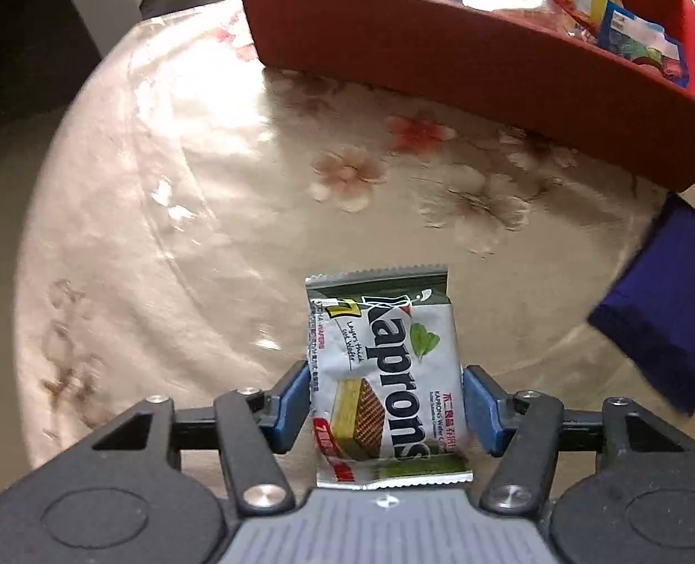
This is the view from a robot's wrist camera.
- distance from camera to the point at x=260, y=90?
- 23.4 centimetres
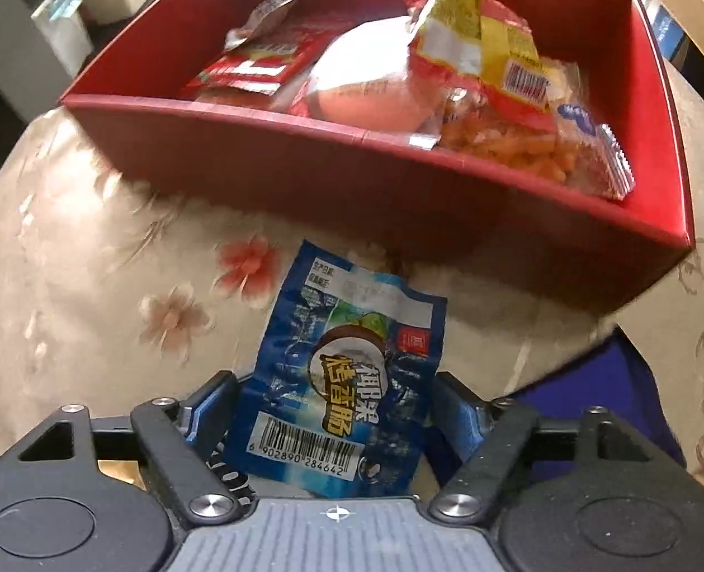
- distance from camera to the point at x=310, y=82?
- 17.9 centimetres
